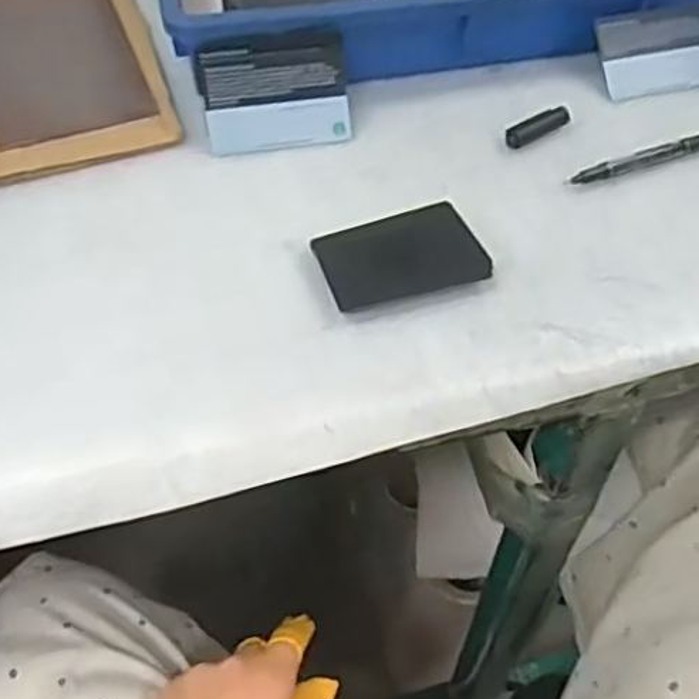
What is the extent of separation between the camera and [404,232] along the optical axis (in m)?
0.479

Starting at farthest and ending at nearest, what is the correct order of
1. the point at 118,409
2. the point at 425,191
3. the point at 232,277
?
the point at 425,191 > the point at 232,277 > the point at 118,409

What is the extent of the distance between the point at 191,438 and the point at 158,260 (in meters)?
0.110

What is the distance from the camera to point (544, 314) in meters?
0.458

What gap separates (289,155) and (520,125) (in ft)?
0.469

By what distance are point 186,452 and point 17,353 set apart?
100 millimetres

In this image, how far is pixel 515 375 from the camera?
43.6cm

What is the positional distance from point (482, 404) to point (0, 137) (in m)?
0.319

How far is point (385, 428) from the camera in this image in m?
0.419

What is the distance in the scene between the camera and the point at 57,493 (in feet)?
1.299

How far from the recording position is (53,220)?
0.488m

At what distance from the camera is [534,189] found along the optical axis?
0.510m

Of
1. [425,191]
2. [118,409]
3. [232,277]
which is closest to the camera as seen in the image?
[118,409]

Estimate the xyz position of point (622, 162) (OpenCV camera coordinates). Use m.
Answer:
(0.163, -0.111, 0.525)

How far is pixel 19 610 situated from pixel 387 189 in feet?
1.057

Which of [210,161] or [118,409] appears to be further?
[210,161]

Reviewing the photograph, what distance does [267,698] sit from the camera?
0.437 metres

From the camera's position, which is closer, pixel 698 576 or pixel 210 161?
pixel 698 576

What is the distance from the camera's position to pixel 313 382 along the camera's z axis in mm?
427

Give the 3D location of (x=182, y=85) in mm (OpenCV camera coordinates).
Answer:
(-105, -166, 560)

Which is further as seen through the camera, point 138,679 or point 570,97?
point 570,97

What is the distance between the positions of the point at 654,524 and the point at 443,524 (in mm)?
329

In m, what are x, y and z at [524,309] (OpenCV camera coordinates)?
(0.092, -0.021, 0.459)
